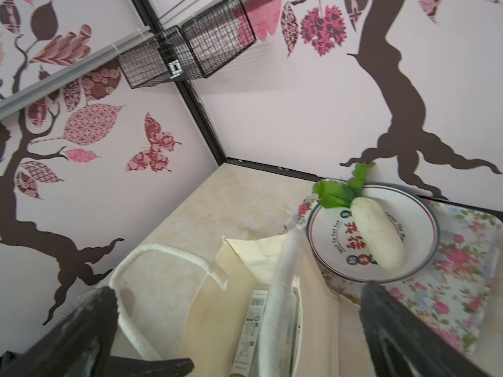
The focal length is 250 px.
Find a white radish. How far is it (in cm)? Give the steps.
Position in the image: (375, 226)
Endpoints: (363, 240), (393, 224)
Size in the image = √((393 − 363)² + (240 − 224)²) = 34 px
True size ≈ 5.0 cm
Distance = focal length × true size / size in the image = 250 × 5.0 / 34 = 36.8 cm
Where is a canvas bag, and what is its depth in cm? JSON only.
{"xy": [265, 259], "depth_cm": 35.2}
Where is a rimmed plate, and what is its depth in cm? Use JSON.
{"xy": [340, 250], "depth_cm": 42.7}
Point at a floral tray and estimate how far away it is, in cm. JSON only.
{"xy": [444, 293], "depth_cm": 32.6}
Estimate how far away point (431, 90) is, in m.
0.390
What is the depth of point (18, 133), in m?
0.574
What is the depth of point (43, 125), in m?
0.602
